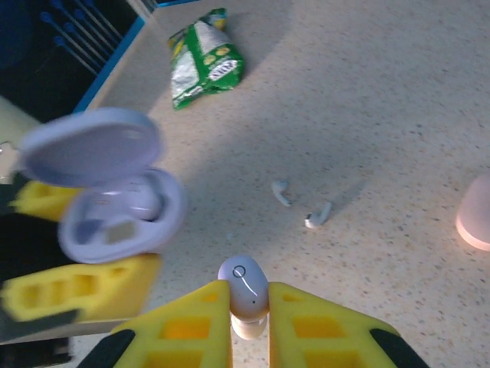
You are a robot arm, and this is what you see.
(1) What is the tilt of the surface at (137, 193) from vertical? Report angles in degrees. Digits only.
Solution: 88
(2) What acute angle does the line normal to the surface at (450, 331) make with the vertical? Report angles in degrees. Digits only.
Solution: 0
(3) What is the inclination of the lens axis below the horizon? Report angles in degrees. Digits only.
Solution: 52
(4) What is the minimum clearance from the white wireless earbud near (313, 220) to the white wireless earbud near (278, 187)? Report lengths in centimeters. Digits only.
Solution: 3
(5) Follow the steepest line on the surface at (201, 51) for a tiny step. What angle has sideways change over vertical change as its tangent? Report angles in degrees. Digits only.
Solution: 66
